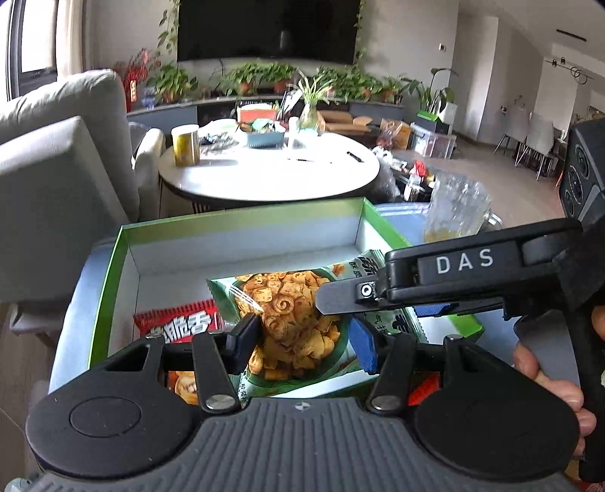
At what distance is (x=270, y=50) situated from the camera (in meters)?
1.933

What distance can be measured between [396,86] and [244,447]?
3105 mm

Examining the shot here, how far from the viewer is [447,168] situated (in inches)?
93.23

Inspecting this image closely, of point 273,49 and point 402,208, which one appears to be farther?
point 273,49

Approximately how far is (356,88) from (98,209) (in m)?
2.501

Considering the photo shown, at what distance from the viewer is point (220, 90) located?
1.984 meters

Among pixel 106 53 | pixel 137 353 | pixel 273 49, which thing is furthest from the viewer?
pixel 273 49

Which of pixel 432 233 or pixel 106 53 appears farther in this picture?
pixel 106 53

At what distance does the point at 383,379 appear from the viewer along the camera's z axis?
0.232 ft

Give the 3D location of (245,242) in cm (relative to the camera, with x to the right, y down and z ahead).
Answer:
(-6.1, -1.2, 30.4)

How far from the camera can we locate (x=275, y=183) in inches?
27.93

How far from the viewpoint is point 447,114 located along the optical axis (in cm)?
251.9

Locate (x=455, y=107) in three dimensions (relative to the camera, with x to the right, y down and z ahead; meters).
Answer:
(1.751, -1.667, 2.593)

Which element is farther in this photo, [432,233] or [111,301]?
[432,233]

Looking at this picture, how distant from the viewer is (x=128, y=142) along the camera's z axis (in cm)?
44.5

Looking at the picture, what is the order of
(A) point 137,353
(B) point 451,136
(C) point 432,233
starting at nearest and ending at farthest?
(A) point 137,353 < (C) point 432,233 < (B) point 451,136

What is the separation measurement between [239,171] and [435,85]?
9.842 feet

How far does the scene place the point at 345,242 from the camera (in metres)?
0.348

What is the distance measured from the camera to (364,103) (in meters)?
2.331

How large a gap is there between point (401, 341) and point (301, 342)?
0.064 metres

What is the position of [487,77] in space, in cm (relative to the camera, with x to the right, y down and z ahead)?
(265.2, -251.9, 281.1)

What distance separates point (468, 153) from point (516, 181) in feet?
2.465

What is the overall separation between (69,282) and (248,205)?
19.30 inches
